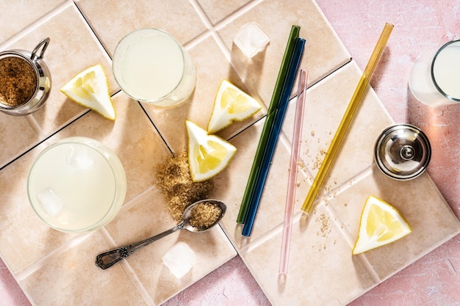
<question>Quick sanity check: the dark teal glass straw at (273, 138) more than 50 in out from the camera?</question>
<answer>no</answer>
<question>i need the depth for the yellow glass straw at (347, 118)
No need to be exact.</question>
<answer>64 cm</answer>
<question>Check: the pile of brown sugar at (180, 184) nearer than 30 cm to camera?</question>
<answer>no</answer>
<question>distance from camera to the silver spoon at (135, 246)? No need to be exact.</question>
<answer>64 cm</answer>
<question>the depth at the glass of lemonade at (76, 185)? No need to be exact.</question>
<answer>59 cm</answer>
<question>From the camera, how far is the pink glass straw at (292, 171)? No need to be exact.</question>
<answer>65 cm</answer>
